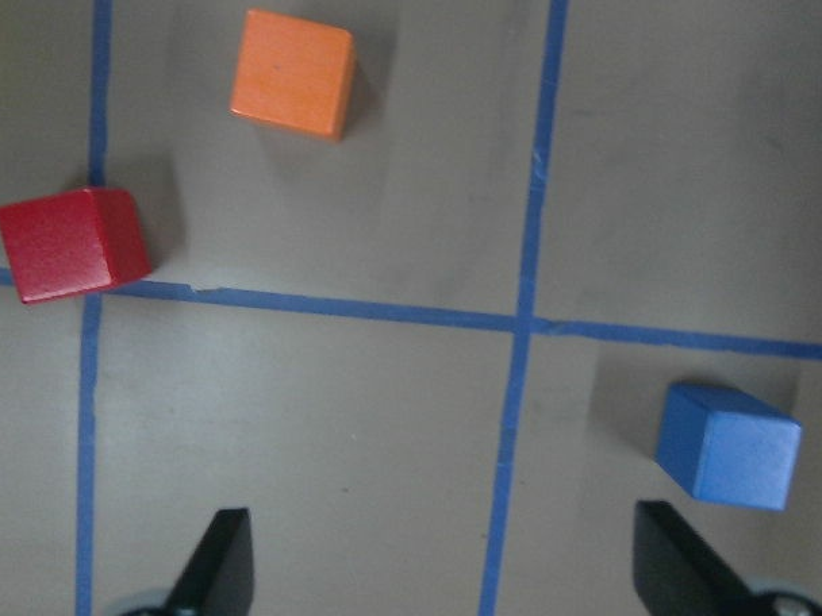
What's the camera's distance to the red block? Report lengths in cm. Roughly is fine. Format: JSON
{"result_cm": 30}
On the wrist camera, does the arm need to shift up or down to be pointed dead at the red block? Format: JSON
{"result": "up"}
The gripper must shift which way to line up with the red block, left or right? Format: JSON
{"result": "left"}
